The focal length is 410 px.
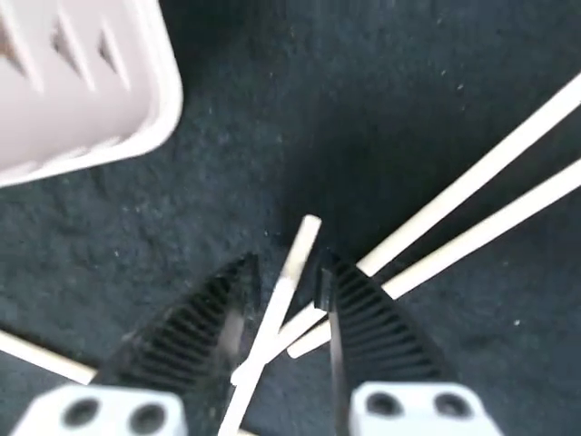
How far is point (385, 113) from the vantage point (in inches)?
4.71

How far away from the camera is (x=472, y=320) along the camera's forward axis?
0.137m

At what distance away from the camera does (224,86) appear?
0.122 metres

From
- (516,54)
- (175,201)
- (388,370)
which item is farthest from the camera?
(175,201)

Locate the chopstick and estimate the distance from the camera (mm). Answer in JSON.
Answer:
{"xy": [296, 250], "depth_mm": 133}

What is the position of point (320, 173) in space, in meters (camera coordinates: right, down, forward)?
(0.011, -0.012, 0.127)

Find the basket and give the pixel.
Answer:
(91, 82)

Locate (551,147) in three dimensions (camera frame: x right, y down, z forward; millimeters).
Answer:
(76, -18, 118)

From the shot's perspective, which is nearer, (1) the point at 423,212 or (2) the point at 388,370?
(2) the point at 388,370

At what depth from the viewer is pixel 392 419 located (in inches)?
2.88

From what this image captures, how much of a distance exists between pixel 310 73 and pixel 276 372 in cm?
10.4

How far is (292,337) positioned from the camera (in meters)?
0.145

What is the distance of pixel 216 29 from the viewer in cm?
11.7

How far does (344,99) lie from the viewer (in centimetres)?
11.9

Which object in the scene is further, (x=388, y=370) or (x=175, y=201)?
(x=175, y=201)

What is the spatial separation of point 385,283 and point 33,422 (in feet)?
0.336

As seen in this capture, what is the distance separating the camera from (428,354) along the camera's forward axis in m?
0.088

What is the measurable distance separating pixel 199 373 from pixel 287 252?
0.188 ft
